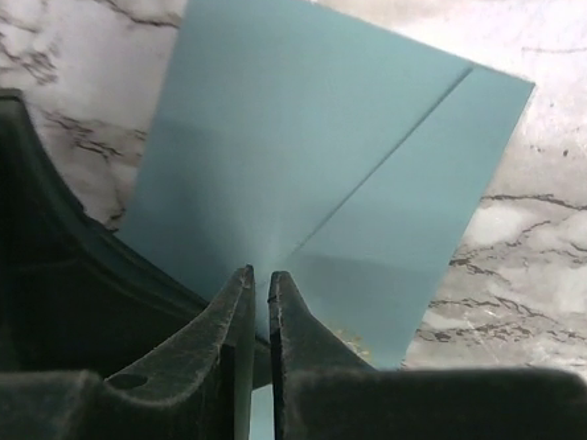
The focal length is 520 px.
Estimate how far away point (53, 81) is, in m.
0.185
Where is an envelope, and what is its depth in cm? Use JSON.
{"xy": [324, 147], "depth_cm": 17.0}
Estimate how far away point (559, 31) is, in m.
0.150
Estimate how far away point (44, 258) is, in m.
0.123
